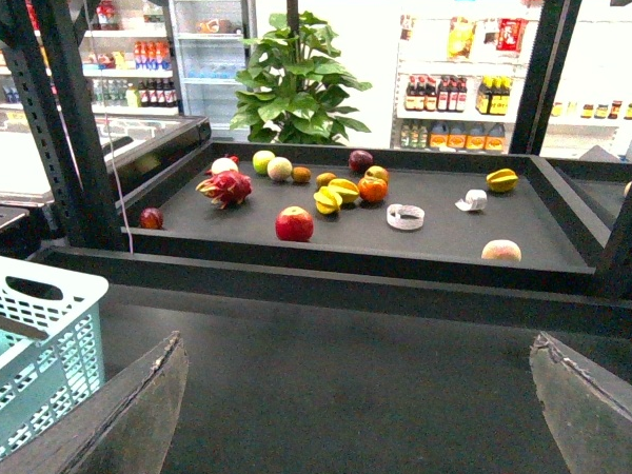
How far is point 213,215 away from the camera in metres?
1.19

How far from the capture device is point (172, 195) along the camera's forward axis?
4.263ft

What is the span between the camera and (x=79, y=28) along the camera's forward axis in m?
0.79

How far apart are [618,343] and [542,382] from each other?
0.79 meters

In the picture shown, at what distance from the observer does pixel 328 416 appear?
2.019 ft

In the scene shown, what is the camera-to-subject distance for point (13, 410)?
445 millimetres

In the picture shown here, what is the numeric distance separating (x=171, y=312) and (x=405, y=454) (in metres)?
0.51

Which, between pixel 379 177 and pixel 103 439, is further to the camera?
pixel 379 177

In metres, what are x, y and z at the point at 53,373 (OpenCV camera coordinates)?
(-0.316, 0.164, 0.494)

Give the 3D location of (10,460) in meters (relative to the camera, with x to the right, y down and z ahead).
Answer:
(-0.046, 0.034, 0.062)

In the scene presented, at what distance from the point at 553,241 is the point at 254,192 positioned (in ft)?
2.76

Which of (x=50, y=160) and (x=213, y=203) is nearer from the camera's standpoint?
(x=50, y=160)

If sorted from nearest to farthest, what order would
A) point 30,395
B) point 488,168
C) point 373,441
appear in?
point 30,395 < point 373,441 < point 488,168

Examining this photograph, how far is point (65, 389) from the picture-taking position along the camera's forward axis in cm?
51.8

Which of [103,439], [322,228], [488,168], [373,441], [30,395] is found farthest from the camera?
[488,168]

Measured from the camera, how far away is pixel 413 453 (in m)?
0.56

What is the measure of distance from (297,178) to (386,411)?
0.88m

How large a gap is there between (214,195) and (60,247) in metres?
0.40

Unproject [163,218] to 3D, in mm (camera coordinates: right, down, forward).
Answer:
(-427, -52, 1174)

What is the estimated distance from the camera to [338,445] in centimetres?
57.6

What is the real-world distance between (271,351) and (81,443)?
687 millimetres

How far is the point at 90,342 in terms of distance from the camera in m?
0.55

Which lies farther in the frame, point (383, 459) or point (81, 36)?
point (81, 36)
